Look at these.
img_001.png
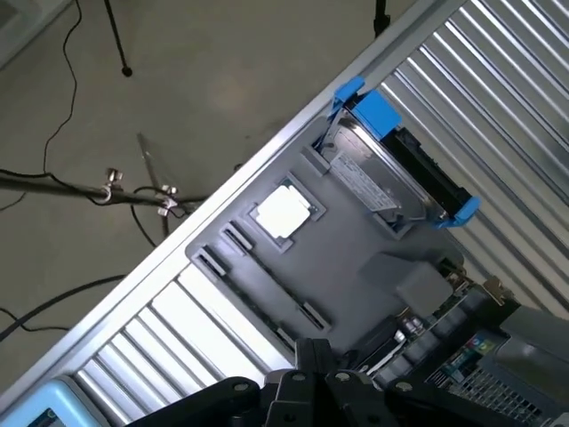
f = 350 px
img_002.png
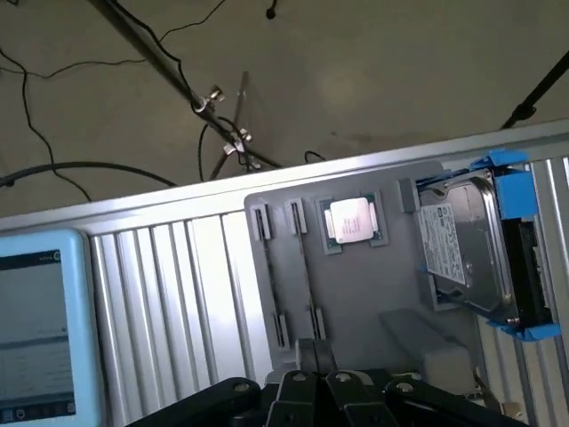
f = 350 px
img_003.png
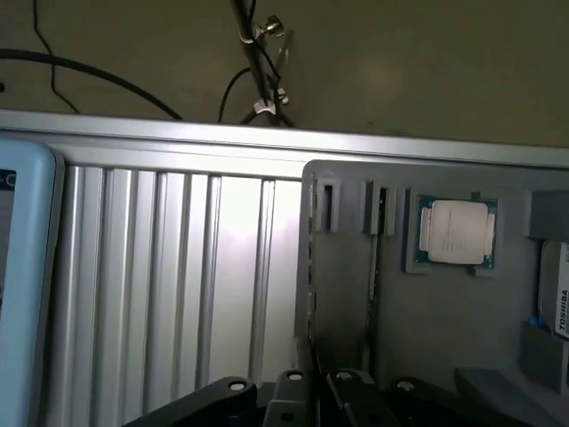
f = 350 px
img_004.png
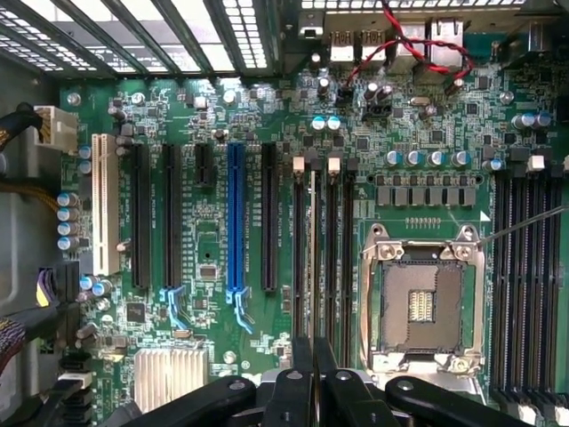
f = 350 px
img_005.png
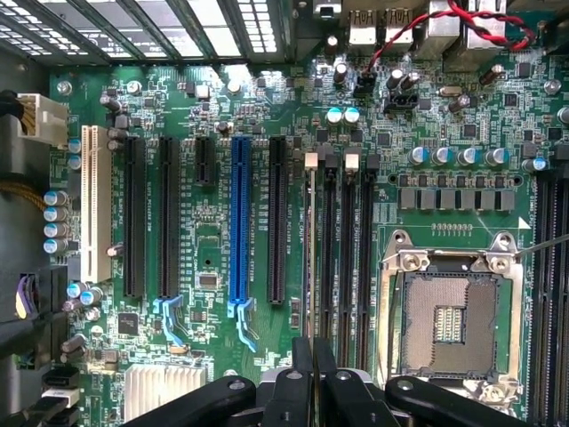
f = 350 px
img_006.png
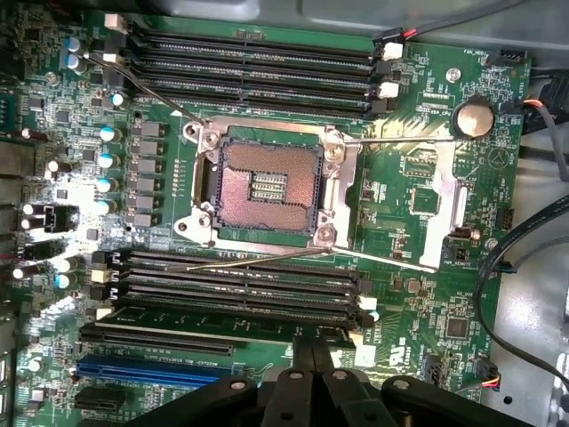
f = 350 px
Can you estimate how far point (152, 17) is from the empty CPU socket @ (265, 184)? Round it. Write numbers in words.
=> eleven centimetres
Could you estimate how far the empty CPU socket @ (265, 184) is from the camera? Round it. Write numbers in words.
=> twenty centimetres
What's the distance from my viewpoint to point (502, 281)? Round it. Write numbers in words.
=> twenty-two centimetres
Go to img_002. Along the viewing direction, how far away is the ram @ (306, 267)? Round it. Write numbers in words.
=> thirty-six centimetres
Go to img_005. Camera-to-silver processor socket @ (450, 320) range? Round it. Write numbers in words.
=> nineteen centimetres
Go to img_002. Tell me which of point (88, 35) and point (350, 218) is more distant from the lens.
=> point (88, 35)
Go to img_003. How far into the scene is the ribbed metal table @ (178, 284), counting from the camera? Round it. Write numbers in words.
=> twenty-six centimetres
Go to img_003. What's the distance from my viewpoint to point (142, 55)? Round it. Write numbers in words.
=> one hundred eleven centimetres
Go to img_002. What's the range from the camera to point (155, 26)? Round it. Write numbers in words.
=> one hundred twenty-five centimetres
